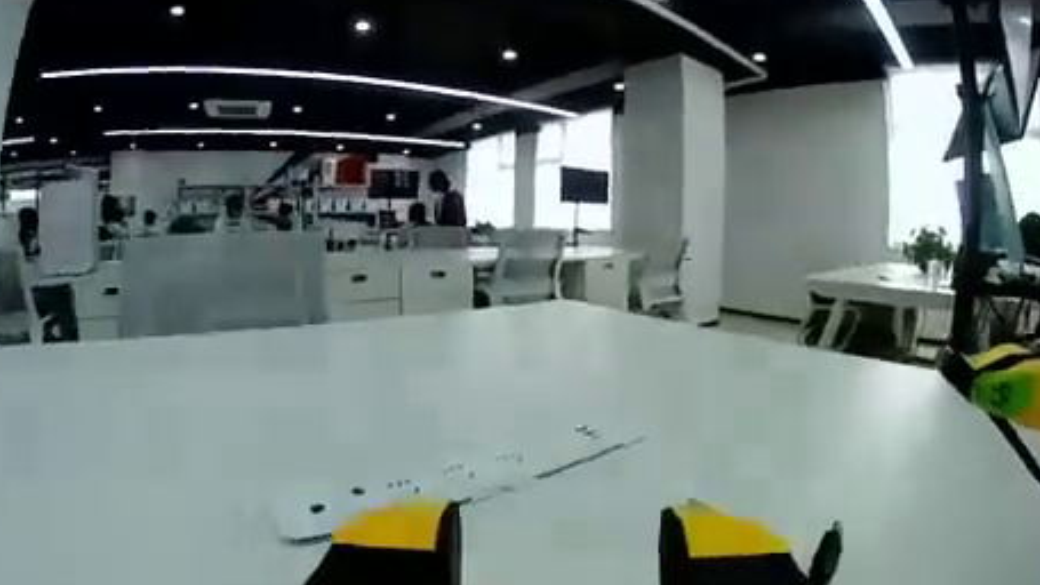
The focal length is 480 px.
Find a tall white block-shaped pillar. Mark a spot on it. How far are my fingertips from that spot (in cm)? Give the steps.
Where the fingertips would meet: at (541, 458), depth ~ 12.4 cm
Tall white block-shaped pillar: at (675, 135), depth ~ 415.2 cm
Ahead = object depth - fingertip depth = 415.2 - 12.4 = 402.8 cm
Right of the fingertips ~ 112.8 cm
Down from the fingertips ~ -129.2 cm
Straight-line distance = sqrt(ahead**2 + right**2 + down**2) = sqrt(402.8**2 + 112.8**2 + (-129.2)**2) = 437.8 cm
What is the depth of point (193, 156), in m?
4.974
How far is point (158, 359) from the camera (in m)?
0.495
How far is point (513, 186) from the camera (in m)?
6.264
